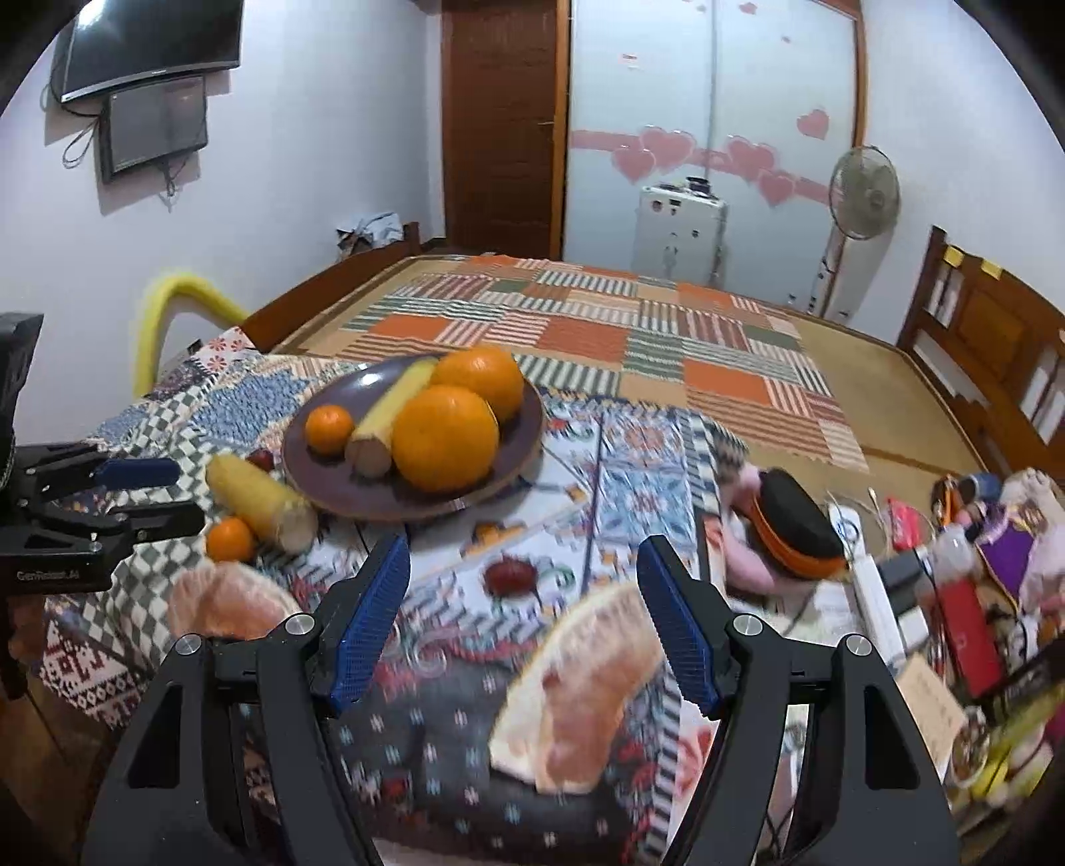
> What's the big orange at 445,434's width?
roughly 6.1 cm
> What's the distance from my viewpoint to the yellow curved tube?
roughly 93.3 cm
> Where along the depth axis is the purple plate, counting from the camera?
roughly 24.8 cm
> Please tell me the depth of the patterned cloth at 730,359 as seen from the camera.
roughly 80.5 cm
> From the camera, how far is the big orange at 445,434?
roughly 22.0 cm
> What distance is the pale cut fruit at 560,717 from the camera at?
roughly 14.3 cm
